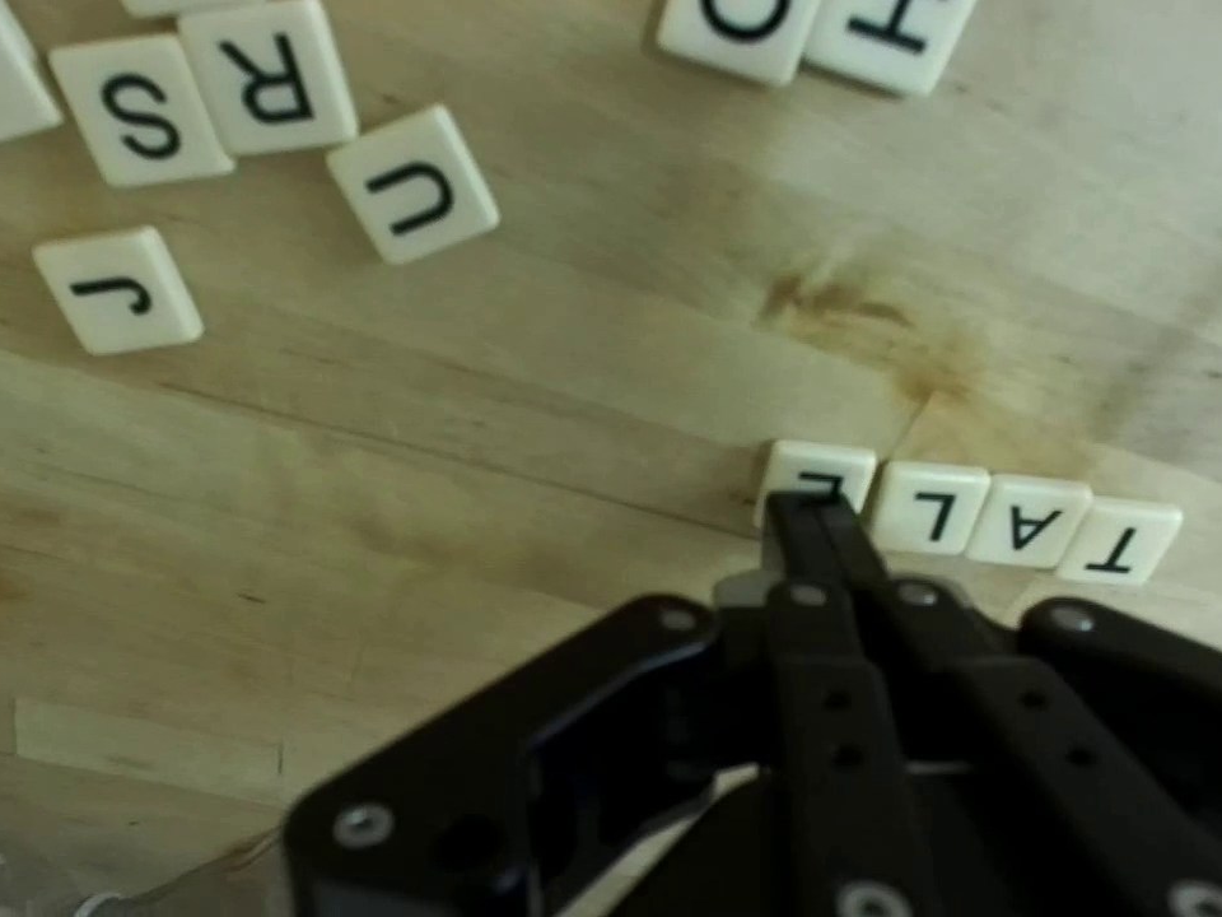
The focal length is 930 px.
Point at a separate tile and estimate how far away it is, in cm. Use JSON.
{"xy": [110, 271], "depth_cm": 14.1}
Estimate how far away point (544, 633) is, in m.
0.195
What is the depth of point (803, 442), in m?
0.166
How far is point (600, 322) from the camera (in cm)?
15.1
